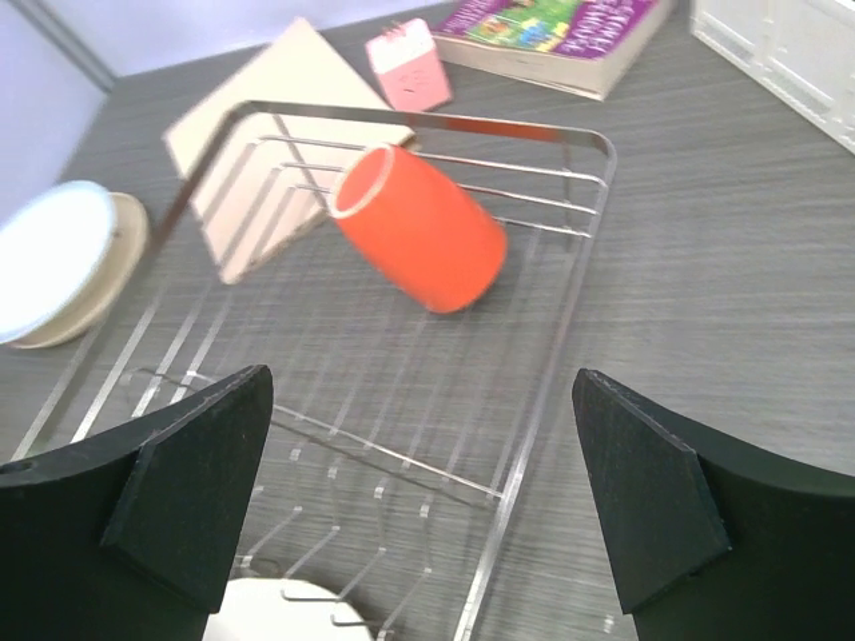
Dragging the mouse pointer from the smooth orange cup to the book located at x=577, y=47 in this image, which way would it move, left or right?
right
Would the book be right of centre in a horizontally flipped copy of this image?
no
